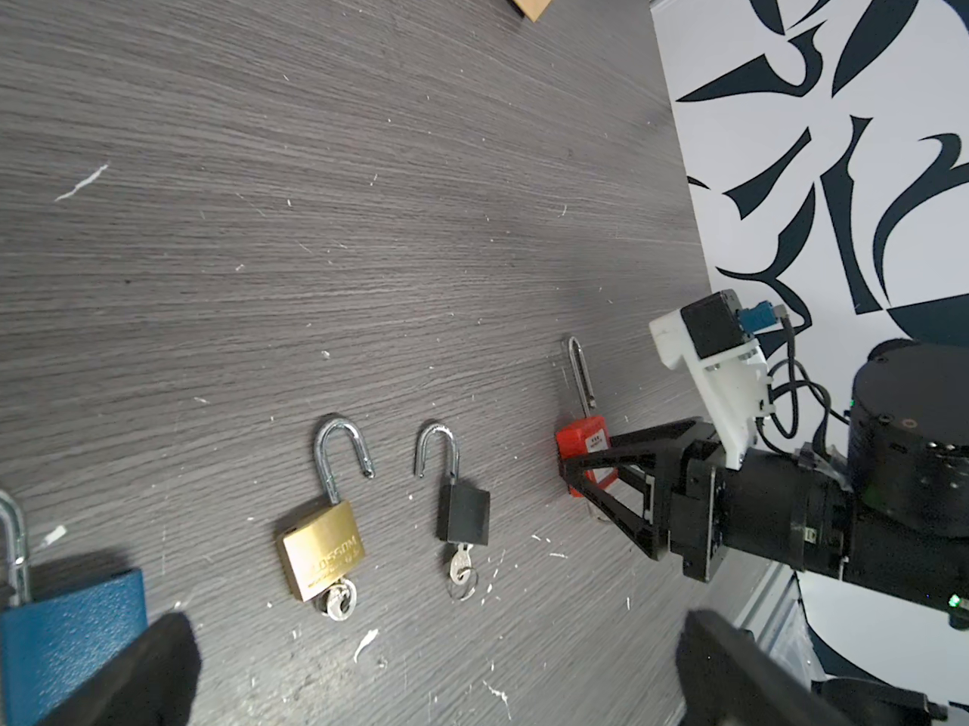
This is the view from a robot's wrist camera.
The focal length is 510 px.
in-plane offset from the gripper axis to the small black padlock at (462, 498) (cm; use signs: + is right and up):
[1.9, -10.3]
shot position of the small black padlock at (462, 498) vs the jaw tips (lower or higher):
higher
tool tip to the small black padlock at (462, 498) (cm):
18.6
